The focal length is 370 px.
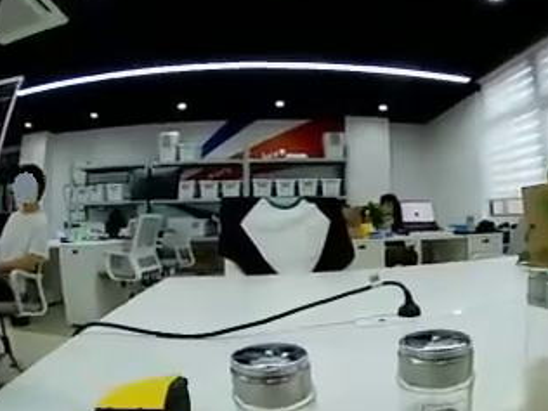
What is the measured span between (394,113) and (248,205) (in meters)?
4.701

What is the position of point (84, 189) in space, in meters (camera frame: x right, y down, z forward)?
(-3.156, -0.269, 5.376)

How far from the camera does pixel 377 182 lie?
517.3cm

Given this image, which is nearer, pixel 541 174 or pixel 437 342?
pixel 437 342

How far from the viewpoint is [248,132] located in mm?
5475

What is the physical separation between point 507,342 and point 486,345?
3.0cm

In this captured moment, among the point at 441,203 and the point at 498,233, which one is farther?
the point at 441,203

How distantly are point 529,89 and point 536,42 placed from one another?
0.514m

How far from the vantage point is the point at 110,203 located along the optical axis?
17.304 ft

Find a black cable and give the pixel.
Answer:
(257, 323)

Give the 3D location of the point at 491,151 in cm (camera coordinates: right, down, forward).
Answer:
(249.6, -66.6, 367.5)

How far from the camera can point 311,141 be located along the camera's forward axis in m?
5.388

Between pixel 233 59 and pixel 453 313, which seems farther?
pixel 233 59

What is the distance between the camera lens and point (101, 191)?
5324 millimetres

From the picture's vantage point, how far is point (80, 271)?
9.756ft

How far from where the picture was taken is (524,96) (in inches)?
116.88

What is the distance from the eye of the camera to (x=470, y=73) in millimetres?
3814

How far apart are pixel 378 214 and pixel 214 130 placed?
3.219 metres
